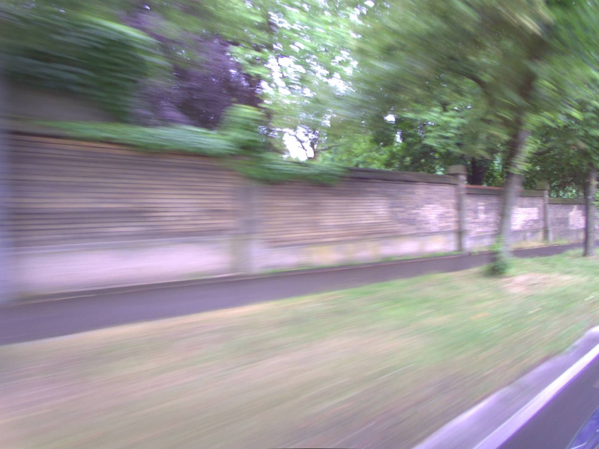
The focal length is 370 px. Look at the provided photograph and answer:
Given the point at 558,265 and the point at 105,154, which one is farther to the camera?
the point at 558,265

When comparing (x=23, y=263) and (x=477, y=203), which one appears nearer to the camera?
(x=23, y=263)

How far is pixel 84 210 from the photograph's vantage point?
6037 millimetres

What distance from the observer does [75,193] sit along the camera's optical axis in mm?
5942

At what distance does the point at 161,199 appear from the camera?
22.2 ft

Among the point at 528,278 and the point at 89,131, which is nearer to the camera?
the point at 89,131

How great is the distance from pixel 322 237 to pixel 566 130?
889 cm

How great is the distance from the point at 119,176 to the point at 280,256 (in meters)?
3.60

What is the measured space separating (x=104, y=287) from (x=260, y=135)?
3.89m

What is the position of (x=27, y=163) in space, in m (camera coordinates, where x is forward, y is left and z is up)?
(5.58, 3.97, 0.85)

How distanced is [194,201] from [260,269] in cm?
187

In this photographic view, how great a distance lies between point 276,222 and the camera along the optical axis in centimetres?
835

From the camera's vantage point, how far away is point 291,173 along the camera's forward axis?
8.21 meters

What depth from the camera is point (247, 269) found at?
24.9 ft

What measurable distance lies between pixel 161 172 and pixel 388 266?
5.85 meters

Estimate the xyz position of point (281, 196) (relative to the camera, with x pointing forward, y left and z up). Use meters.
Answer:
(8.41, 0.41, 0.61)

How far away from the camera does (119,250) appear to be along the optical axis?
6.33m

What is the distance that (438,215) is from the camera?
40.7 ft

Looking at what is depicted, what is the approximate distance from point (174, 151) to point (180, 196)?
2.61ft

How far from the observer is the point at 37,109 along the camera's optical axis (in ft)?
19.4

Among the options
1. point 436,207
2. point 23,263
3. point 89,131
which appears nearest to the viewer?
point 23,263

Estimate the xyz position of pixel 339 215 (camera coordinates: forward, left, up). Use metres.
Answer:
(9.58, -1.05, 0.22)

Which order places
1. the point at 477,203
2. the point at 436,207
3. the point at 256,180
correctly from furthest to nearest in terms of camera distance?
the point at 477,203, the point at 436,207, the point at 256,180
